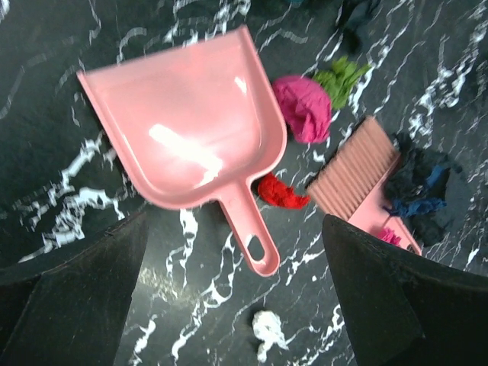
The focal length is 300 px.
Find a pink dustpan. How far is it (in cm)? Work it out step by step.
Position in the image: (191, 116)
Endpoints: (162, 51), (240, 247)
Apparent size = sqrt((240 - 162)^2 + (247 - 51)^2) = 211 px
Physical size: about 17.5 cm
Distance from the camera = focal length * physical size / apparent size = 300 * 17.5 / 211 = 24.9 cm
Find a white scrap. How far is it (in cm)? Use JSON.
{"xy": [267, 323], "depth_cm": 29.7}
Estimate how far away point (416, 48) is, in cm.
36.2
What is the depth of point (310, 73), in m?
0.305
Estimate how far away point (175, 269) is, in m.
0.267
